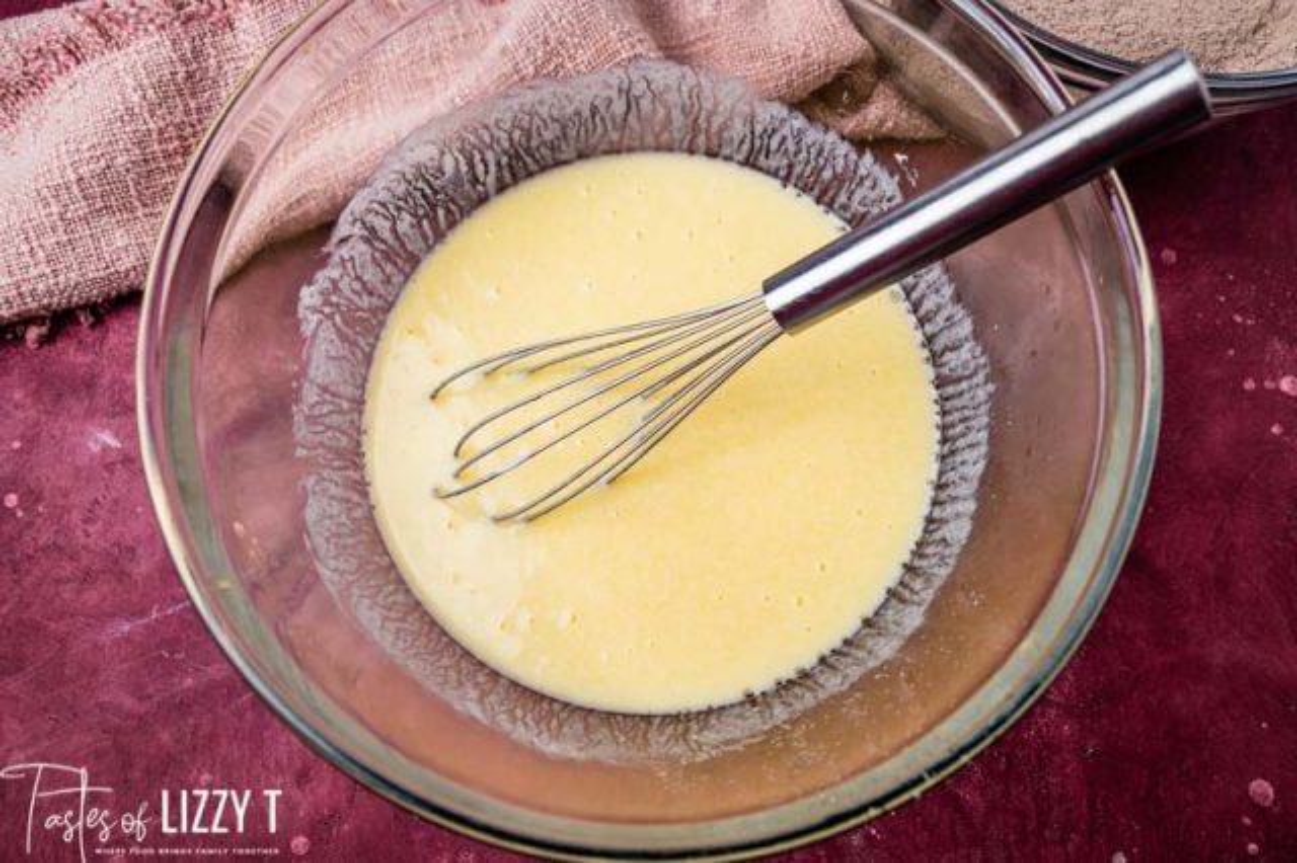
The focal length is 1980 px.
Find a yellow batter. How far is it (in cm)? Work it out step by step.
Pixel: (706, 495)
Endpoints: (471, 219), (823, 653)
Apparent span = √((823 - 471)² + (653 - 219)²) = 559 px
Physical span ≈ 16.0 cm
Depth = focal length × physical span / apparent span = 1980 × 16.0 / 559 = 56.7 cm
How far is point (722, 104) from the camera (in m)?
0.595
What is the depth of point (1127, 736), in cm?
59.6
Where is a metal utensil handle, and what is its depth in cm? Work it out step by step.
Pixel: (994, 189)
Endpoints: (771, 310), (1200, 80)
Apparent span = √((1200 - 771)² + (310 - 80)²) = 487 px
Physical span ≈ 11.4 cm
Depth = focal length × physical span / apparent span = 1980 × 11.4 / 487 = 46.3 cm
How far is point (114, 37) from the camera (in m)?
0.632
